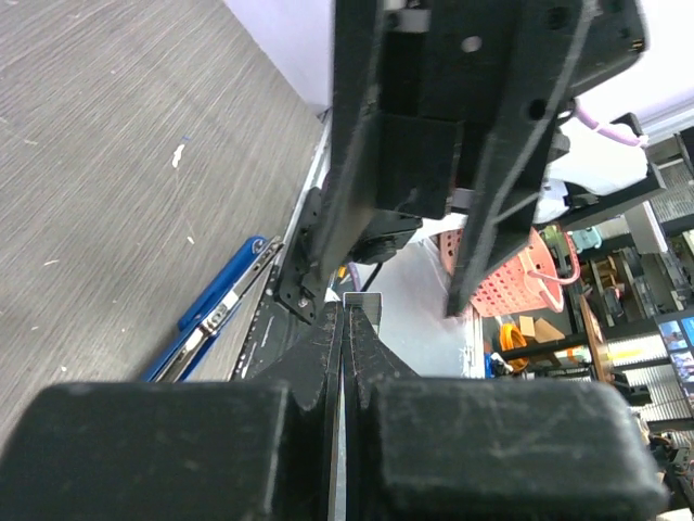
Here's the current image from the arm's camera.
Operator: I'm trying to figure out if the surface at (x=482, y=128) or the surface at (x=675, y=346) is closer to the camera. Which?
Robot: surface at (x=482, y=128)
Operator: Given 71 centimeters, is the surface at (x=257, y=271) nearer the camera than that?
Robot: Yes
Operator: Tell me how far into the scene the surface at (x=288, y=107) sits, measured from the camera. Report lengths in cm. Number only.
Robot: 62.9
Operator: Camera-to-surface at (x=527, y=257) range? Report lengths in cm. Number only.
Robot: 81.2
Operator: The surface at (x=570, y=41) — depth? Report lengths in cm. Number only.
Robot: 14.0
Operator: Estimate the true distance between the surface at (x=257, y=271) and the surface at (x=164, y=180). Report lengths in cm. Number only.
Robot: 12.5
Operator: how far away is the surface at (x=164, y=180) from the camera in this shot
Report lengths in cm. Number only.
Robot: 40.7
Operator: How far is the surface at (x=675, y=346) to the surface at (x=482, y=128)? Report lengths in cm. Number only.
Robot: 362.8
